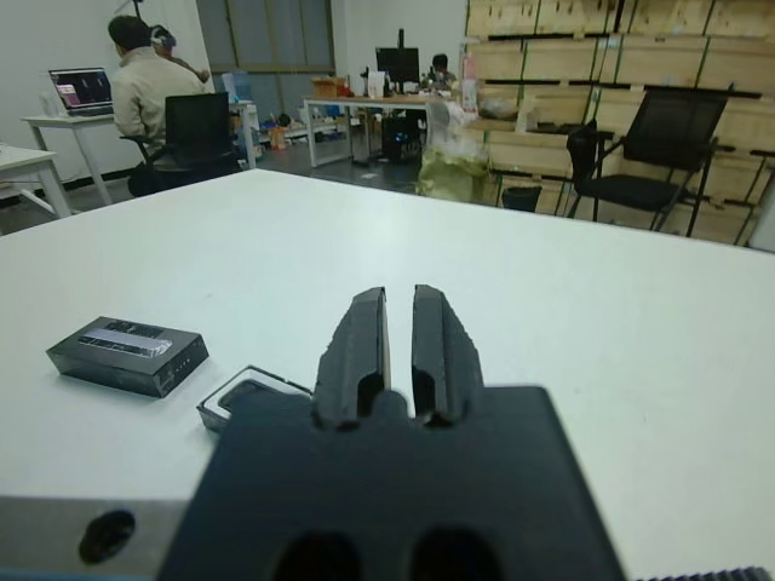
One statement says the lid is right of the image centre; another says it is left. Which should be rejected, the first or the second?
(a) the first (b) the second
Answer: (a) the first
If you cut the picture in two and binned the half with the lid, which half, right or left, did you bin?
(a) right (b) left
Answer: (b) left
